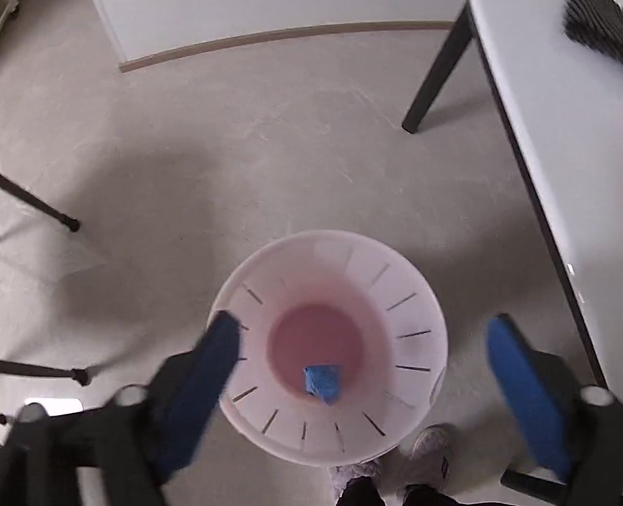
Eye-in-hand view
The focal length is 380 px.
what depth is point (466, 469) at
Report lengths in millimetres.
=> Depth: 815mm.
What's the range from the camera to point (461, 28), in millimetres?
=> Roughly 630mm from the viewpoint.
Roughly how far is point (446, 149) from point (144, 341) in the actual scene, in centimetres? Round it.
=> Close to 101cm.
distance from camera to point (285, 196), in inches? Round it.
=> Point (285, 196) sits about 40in away.
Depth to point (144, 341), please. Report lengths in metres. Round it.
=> 0.90m.
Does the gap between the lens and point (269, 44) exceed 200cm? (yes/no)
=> no
